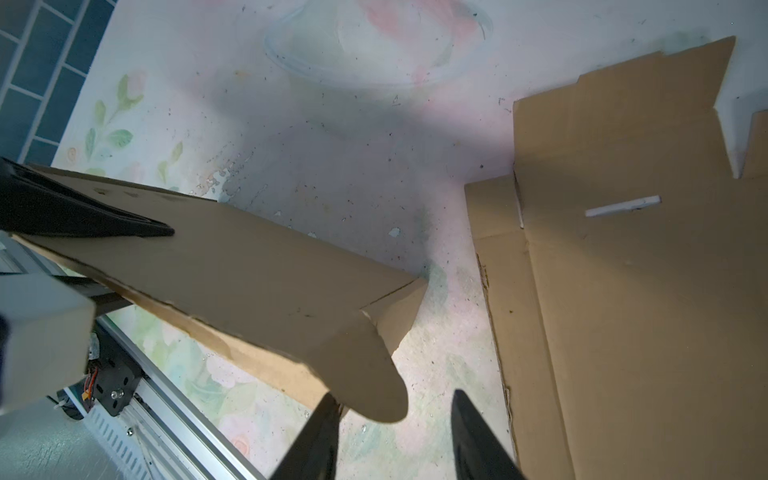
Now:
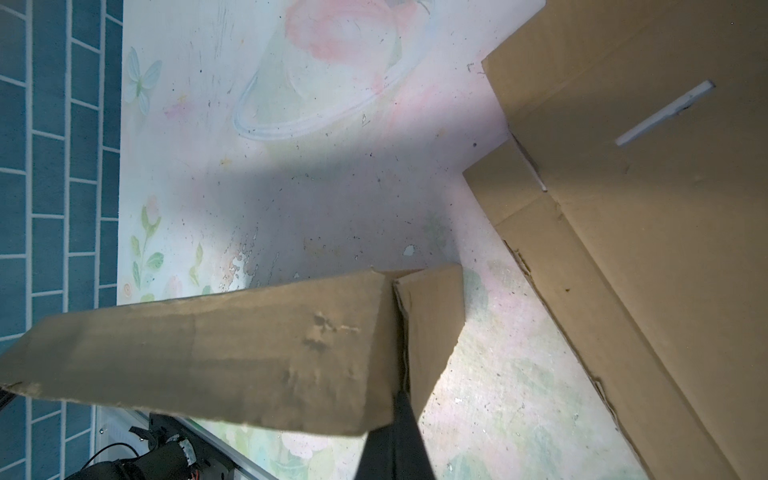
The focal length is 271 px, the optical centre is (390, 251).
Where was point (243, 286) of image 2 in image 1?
[218, 202]
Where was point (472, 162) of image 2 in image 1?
[474, 180]
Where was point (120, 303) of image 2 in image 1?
[57, 165]
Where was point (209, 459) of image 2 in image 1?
[115, 360]
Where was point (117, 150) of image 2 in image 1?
[112, 2]
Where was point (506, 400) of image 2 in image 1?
[431, 384]
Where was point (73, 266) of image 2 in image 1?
[10, 101]
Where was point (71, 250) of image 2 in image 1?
[14, 82]
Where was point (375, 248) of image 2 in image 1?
[364, 218]
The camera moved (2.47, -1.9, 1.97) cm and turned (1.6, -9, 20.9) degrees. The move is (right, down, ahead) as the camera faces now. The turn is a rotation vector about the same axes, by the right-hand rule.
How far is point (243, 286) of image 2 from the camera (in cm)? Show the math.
Same point in image 1: (218, 202)
Lens distortion: small
Corrected for the turn = (218, 202) rotated by (-1.6, 9, -20.9) degrees = (268, 265)
Shift in x = 268 - 243 = 25 px
Pixels from centre = 268 - 390 = -122 px
Depth = (focal length · move right - pixels from centre · move ahead) / shift = (271 · 2.47 - (-122) · 1.97) / 25 = (669.37 - (-240.34)) / 25 = 909.71 / 25 = 36.4 cm
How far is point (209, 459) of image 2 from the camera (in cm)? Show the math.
Same point in image 1: (115, 360)
Lens distortion: small, but non-square pixels can throw off triangulation
Estimated depth ≈ 39.2 cm
